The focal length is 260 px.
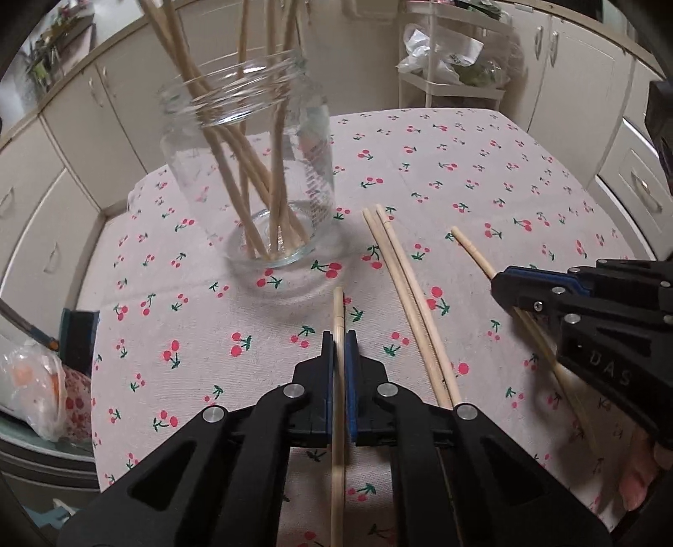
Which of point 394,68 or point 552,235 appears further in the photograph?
point 394,68

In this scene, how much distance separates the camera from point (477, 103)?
72.1cm

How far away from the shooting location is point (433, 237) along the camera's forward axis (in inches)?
6.47

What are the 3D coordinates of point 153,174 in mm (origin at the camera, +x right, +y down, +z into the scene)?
(-223, -122, 245)

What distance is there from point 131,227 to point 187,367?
0.170m

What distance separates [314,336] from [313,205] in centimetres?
6.9

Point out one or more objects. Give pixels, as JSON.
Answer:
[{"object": "clear glass jar", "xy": [253, 168]}, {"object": "plastic bag", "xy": [33, 378]}]

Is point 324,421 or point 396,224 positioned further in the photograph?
point 396,224

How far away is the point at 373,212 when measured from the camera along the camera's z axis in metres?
0.180

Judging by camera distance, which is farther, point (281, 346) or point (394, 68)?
point (394, 68)

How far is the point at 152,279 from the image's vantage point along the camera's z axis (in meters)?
0.161

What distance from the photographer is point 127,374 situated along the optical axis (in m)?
0.120

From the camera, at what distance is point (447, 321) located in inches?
5.18

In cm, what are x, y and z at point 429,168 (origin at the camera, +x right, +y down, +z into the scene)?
(8.4, -9.4, 20.7)

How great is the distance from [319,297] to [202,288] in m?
0.078

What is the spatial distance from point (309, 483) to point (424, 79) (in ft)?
3.034

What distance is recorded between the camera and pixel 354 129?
248 millimetres

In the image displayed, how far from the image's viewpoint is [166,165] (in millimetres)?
252
